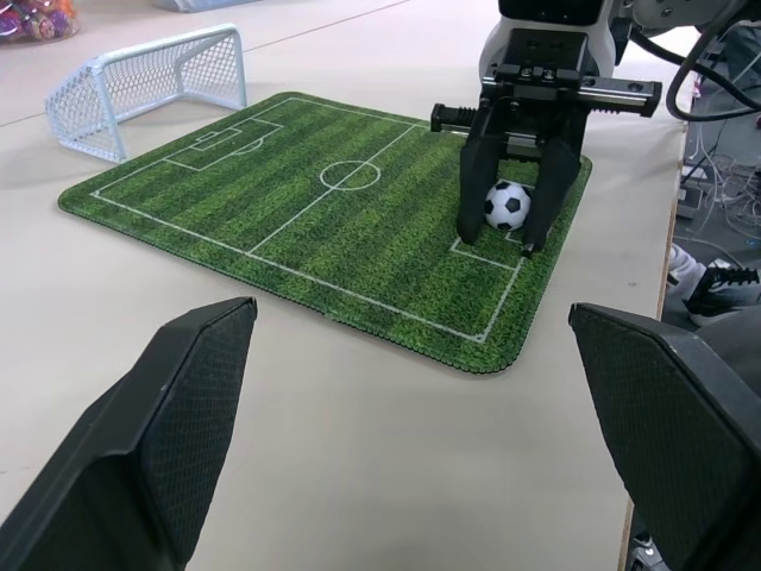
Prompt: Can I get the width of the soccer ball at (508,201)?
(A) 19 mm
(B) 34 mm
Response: A

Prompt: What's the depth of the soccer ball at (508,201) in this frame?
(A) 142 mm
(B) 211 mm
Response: B

